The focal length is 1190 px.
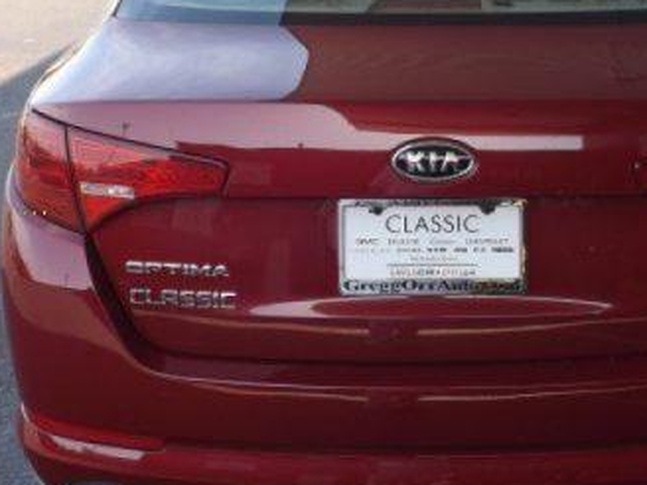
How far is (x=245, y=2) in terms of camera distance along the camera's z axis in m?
2.64

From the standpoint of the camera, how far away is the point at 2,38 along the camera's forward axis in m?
9.65

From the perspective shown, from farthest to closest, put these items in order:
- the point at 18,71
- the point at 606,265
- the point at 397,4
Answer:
the point at 18,71, the point at 397,4, the point at 606,265

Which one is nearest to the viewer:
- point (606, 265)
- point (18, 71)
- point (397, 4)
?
point (606, 265)

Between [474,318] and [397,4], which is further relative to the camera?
[397,4]

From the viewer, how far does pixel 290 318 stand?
2.18 m

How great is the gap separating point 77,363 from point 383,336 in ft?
1.89

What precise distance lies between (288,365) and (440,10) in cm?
87

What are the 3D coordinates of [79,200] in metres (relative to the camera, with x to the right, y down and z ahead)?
(-0.45, -0.08, 2.25)

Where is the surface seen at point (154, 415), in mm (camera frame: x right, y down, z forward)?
(-305, 311, 2262)

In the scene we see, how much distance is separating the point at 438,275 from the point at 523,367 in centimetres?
23

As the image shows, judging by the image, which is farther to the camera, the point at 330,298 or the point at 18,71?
the point at 18,71

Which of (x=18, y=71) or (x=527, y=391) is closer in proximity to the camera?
(x=527, y=391)

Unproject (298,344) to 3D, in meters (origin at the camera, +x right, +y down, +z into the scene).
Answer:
(-0.04, 0.18, 2.19)

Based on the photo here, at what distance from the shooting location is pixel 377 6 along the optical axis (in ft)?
8.51

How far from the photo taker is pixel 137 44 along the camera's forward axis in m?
2.47

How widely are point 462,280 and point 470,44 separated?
51 cm

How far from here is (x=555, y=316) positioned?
2.16 meters

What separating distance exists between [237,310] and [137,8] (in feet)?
2.75

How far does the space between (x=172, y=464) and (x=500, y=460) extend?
597 mm

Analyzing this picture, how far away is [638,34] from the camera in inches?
95.0

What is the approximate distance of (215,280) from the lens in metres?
2.20

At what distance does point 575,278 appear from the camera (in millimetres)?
2151
